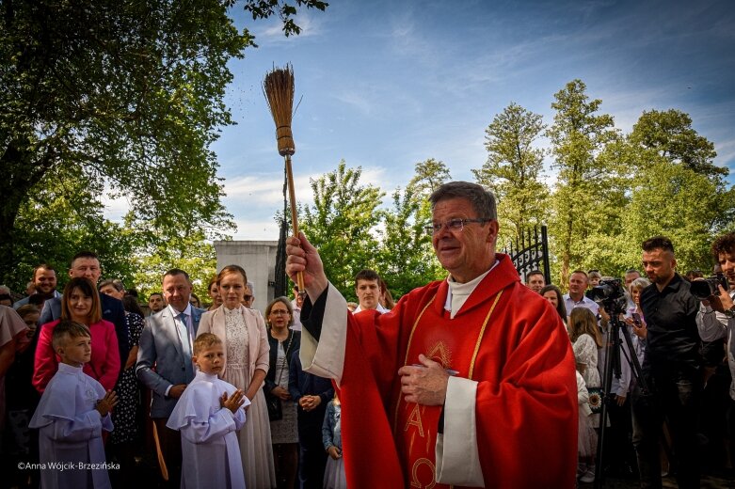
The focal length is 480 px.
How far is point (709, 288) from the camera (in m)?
4.223
